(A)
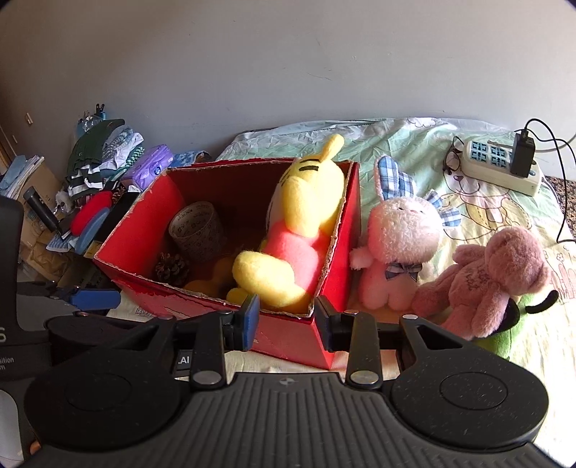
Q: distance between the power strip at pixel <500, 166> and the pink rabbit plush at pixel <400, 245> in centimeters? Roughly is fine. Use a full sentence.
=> The direct distance between the power strip at pixel <500, 166> and the pink rabbit plush at pixel <400, 245> works out to 34 cm.
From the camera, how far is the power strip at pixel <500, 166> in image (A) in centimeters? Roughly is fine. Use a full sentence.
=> In camera coordinates, the power strip at pixel <500, 166> in image (A) has a depth of 36 cm.
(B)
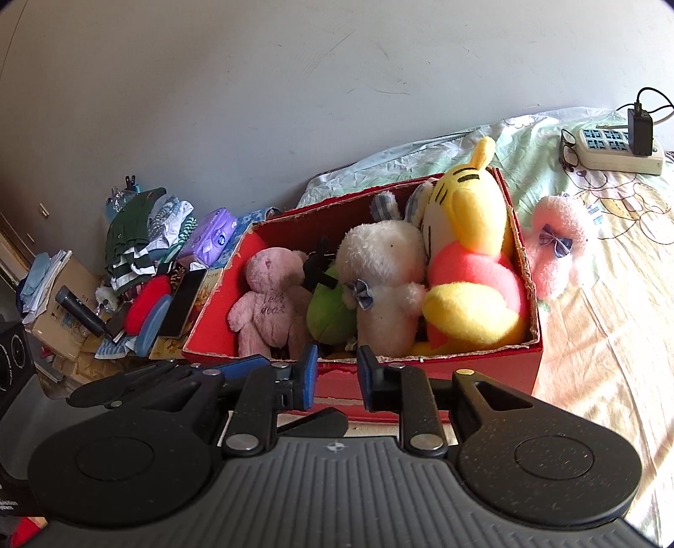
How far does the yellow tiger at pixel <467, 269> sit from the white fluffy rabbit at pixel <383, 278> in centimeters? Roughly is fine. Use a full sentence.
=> distance from the white fluffy rabbit at pixel <383, 278> to the yellow tiger at pixel <467, 269> is roughly 7 cm
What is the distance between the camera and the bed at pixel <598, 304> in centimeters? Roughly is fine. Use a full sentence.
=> Seen from the camera, the bed at pixel <598, 304> lies at a depth of 25 cm.
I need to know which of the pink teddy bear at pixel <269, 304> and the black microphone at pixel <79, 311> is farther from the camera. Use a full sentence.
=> Between the pink teddy bear at pixel <269, 304> and the black microphone at pixel <79, 311>, the more distant from the lens is the black microphone.
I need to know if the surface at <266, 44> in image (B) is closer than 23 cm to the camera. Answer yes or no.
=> No
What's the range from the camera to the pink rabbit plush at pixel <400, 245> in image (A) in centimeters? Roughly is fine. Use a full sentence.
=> The range from the camera to the pink rabbit plush at pixel <400, 245> in image (A) is 24 cm.
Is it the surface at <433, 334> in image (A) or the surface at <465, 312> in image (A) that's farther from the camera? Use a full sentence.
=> Ranking the surface at <433, 334> in image (A) and the surface at <465, 312> in image (A) by depth, the farther comes out as the surface at <465, 312> in image (A).
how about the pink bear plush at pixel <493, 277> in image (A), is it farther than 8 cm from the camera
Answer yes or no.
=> Yes
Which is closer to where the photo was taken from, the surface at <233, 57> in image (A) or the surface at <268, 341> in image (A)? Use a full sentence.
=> Between the surface at <233, 57> in image (A) and the surface at <268, 341> in image (A), the one more in the foreground is the surface at <268, 341> in image (A).
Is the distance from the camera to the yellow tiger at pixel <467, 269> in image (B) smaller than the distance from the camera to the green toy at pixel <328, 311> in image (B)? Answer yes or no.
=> Yes
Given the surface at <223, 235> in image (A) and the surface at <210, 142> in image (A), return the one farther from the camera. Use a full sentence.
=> Comparing the surface at <210, 142> in image (A) and the surface at <223, 235> in image (A), the more distant object is the surface at <210, 142> in image (A).
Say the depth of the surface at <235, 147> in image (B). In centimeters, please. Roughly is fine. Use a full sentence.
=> The distance from the camera to the surface at <235, 147> in image (B) is 75 cm.
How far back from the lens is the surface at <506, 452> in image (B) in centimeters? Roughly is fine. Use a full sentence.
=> The distance between the lens and the surface at <506, 452> in image (B) is 5 cm.
